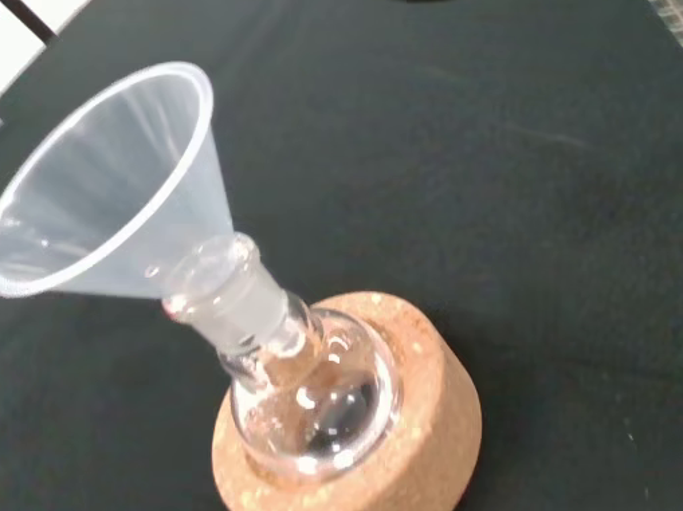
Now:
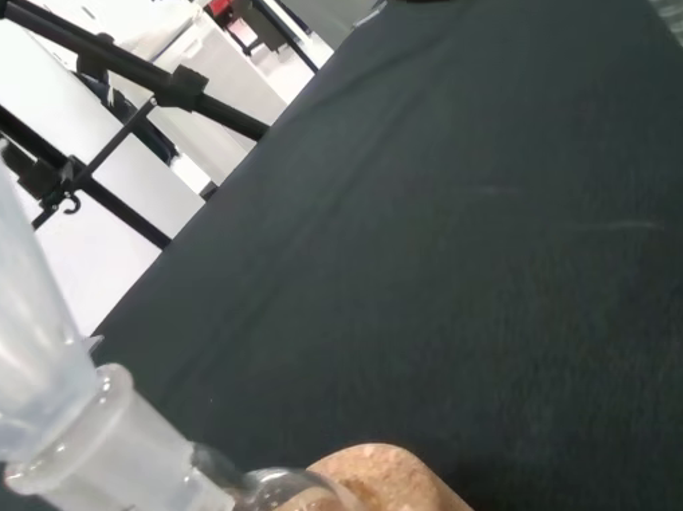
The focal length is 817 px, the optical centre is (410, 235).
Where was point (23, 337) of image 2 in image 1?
[211, 224]
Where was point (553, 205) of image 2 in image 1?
[500, 102]
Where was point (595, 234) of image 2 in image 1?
[537, 138]
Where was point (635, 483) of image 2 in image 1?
[563, 338]
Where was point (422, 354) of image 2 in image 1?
[382, 212]
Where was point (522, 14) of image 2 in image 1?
out of view
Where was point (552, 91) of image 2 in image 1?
out of view
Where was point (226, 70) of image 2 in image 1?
out of view
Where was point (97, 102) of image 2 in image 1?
out of view
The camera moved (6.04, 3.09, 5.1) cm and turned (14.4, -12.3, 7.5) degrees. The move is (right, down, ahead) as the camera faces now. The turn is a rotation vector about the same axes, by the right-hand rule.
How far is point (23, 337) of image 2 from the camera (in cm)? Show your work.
Same point in image 1: (211, 224)
Lens distortion: small
With the camera's turn undone = (211, 224) rotated by (-14.4, 12.3, -7.5) degrees = (401, 446)
Shift in x = 401 - 23 = 378 px
Pixels from centre = 401 - 410 = -9 px
Depth = (focal length * move right - pixels from centre * move ahead) / shift = (817 * 6.04 - (-9) * 5.1) / 378 = (4934.68 - (-45.9)) / 378 = 4980.58 / 378 = 13.2 cm
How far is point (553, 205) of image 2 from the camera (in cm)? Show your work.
Same point in image 1: (500, 102)
Lens distortion: small
With the camera's turn undone = (500, 102) rotated by (-14.4, 12.3, -7.5) degrees = (678, 285)
Shift in x = 678 - 553 = 125 px
Pixels from centre = 678 - 410 = 268 px
Depth = (focal length * move right - pixels from centre * move ahead) / shift = (817 * 6.04 - 268 * 5.1) / 125 = (4934.68 - 1366.8) / 125 = 3567.88 / 125 = 28.5 cm
